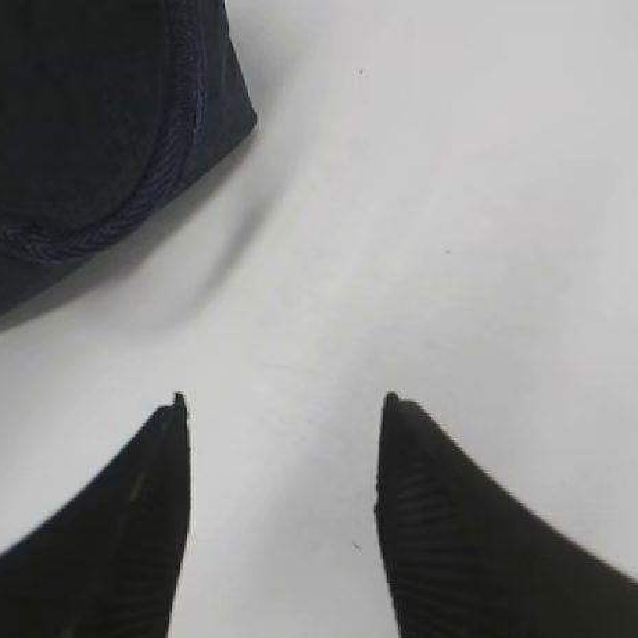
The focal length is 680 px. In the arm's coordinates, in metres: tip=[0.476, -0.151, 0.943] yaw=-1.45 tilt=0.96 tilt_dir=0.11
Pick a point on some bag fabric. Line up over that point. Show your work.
Bag fabric: pixel (18, 131)
Where the gripper would land: (269, 591)
Gap right in the image ≈ -0.080 m
Gap up in the image ≈ 0.119 m
Image right, in the arm's axes = (cos(yaw), sin(yaw)) = (cos(-1.45), sin(-1.45)) = (0.121, -0.993)
Image up, in the arm's axes = (-sin(yaw), cos(yaw)) = (0.993, 0.121)
Move = gap right · image right + gap up · image up = -0.080 · (0.121, -0.993) + 0.119 · (0.993, 0.121) = (0.108, 0.094) m
Target = tip + move = (0.476, -0.151) + (0.108, 0.094) = (0.584, -0.057) m
Length of the move = √(0.108² + 0.094²) = 0.143 m
Lined up to begin with (within 0.02 m)? 0.143 ≥ 0.02, so no
